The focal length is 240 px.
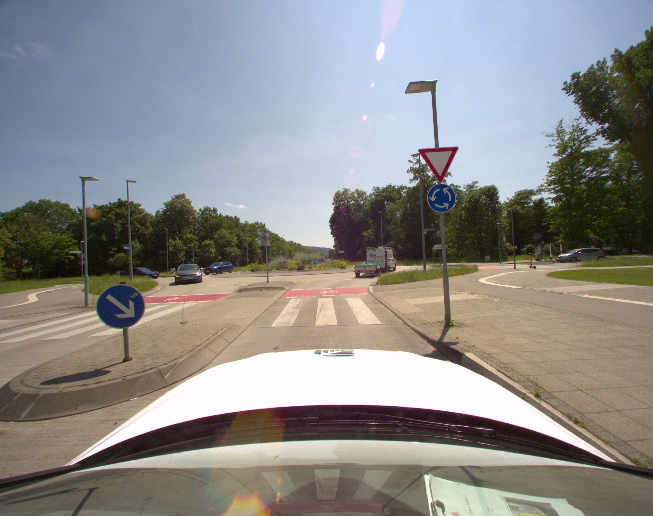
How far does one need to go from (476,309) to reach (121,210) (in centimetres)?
7072

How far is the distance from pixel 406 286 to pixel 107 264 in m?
61.1

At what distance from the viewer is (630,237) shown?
42.4 meters

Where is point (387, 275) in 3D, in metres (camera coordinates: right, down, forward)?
(2.99, 1.01, 13.03)

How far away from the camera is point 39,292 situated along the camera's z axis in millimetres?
17529

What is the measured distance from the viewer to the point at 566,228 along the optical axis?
129ft

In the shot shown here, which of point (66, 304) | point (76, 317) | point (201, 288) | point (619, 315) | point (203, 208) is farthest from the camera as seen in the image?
point (203, 208)

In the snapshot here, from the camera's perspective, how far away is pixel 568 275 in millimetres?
10903

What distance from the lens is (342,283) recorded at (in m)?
13.8

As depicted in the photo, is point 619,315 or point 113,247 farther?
point 113,247

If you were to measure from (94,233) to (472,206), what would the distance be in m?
76.2

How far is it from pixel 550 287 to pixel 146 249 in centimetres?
6954

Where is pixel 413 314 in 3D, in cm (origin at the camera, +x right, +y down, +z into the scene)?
(193, 135, 575)

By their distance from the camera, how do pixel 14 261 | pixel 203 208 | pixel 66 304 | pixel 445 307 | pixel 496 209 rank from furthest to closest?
pixel 203 208, pixel 14 261, pixel 496 209, pixel 66 304, pixel 445 307

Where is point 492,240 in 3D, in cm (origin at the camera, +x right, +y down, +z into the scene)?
(2656, -262, 4024)

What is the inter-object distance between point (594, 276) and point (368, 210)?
6250cm

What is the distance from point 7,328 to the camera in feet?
22.6

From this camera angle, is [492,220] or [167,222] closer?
[492,220]

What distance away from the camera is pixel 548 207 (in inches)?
1902

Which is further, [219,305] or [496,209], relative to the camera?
[496,209]

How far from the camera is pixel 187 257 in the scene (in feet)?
177

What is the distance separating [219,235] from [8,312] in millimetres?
51848

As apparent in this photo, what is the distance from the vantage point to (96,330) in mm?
5910
